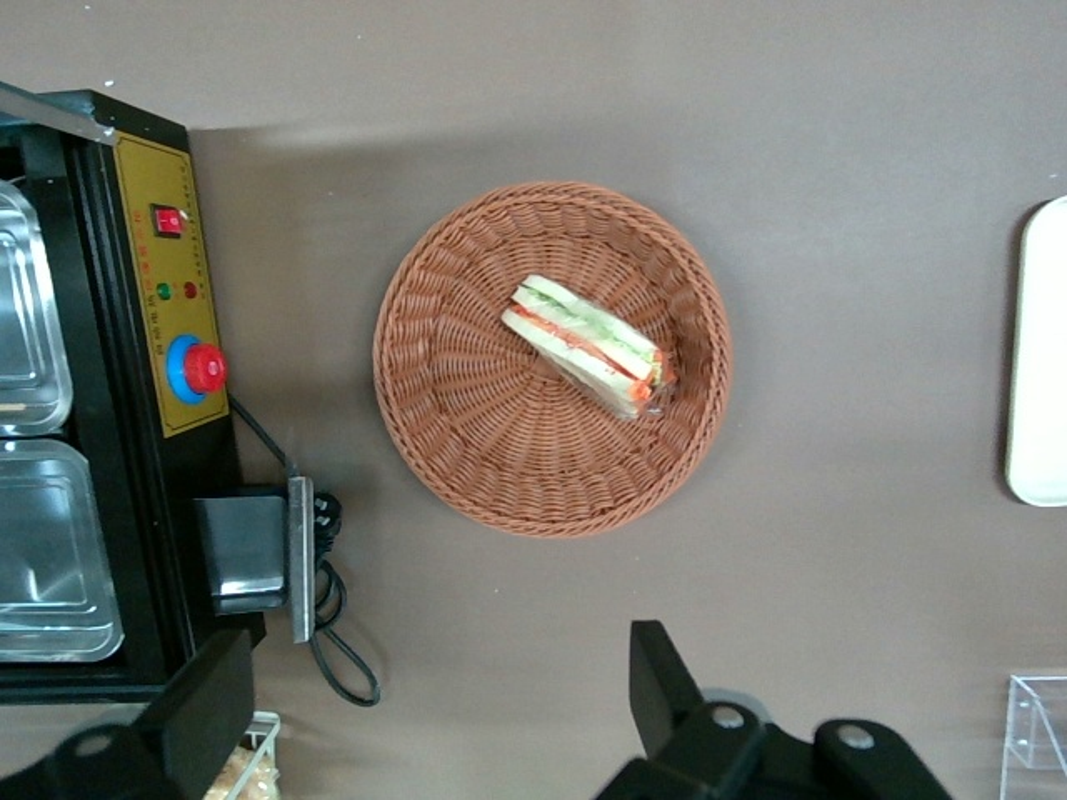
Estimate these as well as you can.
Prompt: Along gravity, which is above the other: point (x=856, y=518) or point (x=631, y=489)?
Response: point (x=631, y=489)

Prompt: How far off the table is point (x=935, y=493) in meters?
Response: 0.00

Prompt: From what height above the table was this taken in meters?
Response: 0.58

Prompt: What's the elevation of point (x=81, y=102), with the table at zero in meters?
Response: 0.14

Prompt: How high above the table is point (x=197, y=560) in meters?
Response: 0.09

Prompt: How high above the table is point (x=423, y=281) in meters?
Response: 0.04

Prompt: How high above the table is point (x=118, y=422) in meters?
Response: 0.14

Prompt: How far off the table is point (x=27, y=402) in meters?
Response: 0.14

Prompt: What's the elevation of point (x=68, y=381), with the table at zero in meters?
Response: 0.14

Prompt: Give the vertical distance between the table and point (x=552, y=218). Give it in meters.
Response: 0.03

